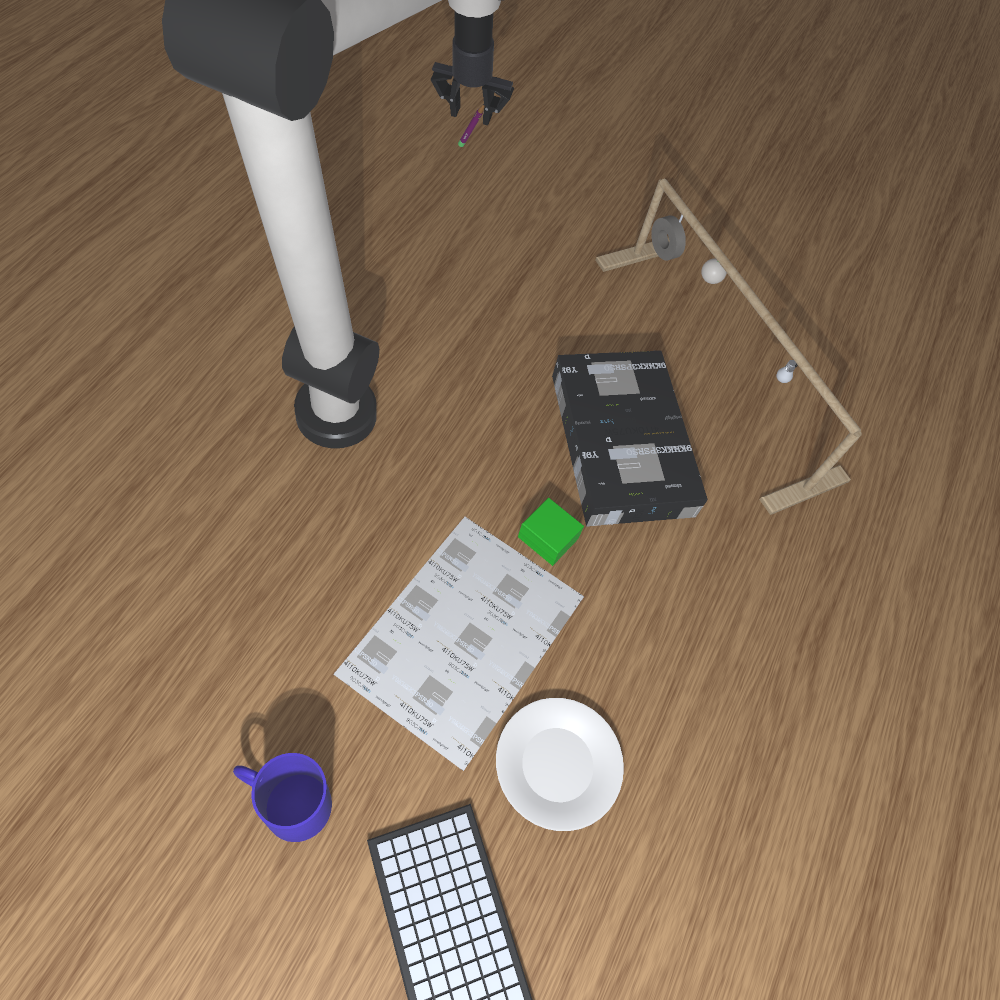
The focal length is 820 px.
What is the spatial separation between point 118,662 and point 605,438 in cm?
73.9

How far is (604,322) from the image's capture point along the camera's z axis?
1.43 m

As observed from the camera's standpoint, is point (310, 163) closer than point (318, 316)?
Yes

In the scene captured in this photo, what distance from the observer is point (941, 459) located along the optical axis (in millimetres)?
1377

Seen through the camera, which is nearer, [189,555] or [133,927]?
[133,927]

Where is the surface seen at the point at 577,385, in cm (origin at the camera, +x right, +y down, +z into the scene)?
(12.1, -17.9, 128.6)

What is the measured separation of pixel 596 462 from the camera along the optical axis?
122.0 cm

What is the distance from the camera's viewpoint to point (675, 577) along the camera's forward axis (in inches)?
47.51

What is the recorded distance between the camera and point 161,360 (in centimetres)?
128.1

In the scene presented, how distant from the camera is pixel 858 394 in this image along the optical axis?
142.4cm

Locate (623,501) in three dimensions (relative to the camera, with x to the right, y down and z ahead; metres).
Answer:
(0.179, 0.002, 1.192)

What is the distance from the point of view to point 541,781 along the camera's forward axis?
1.04 meters

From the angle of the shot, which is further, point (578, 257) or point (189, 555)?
point (578, 257)

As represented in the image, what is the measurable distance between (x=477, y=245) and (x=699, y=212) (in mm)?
457

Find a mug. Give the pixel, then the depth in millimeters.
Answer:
[289,796], 993 millimeters

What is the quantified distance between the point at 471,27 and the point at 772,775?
1077 millimetres

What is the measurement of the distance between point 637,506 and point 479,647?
308 mm

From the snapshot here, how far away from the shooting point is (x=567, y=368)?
1.30 meters
